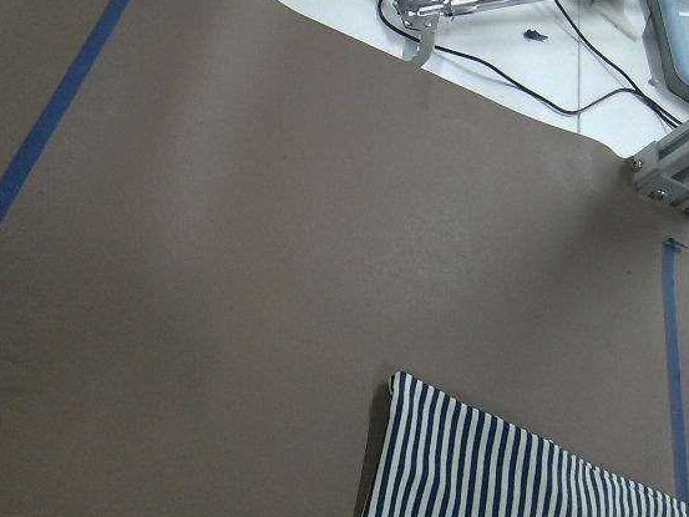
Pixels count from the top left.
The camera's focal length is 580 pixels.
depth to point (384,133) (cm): 37.3
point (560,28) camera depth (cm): 68.3
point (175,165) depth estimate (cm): 31.0
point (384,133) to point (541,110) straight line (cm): 30.6
